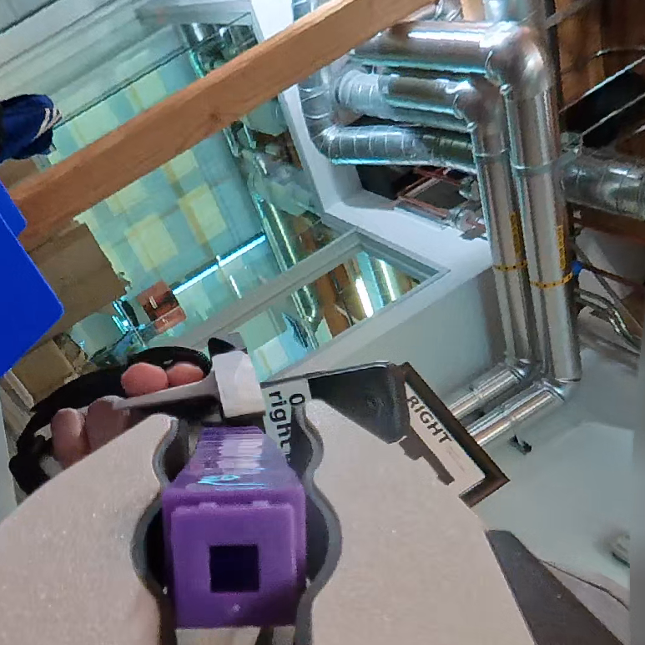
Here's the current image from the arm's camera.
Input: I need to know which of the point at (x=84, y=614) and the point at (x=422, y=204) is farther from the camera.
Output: the point at (x=422, y=204)
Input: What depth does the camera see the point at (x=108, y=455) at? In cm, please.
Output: 11 centimetres
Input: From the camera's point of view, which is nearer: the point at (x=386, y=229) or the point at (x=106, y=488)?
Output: the point at (x=106, y=488)
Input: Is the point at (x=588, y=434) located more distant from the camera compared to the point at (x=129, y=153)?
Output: yes
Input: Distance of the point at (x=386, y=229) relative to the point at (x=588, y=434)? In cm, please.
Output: 175 centimetres
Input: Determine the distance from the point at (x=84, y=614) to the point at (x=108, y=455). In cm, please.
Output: 4 centimetres
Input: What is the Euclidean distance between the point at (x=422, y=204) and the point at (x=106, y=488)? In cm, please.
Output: 431 centimetres
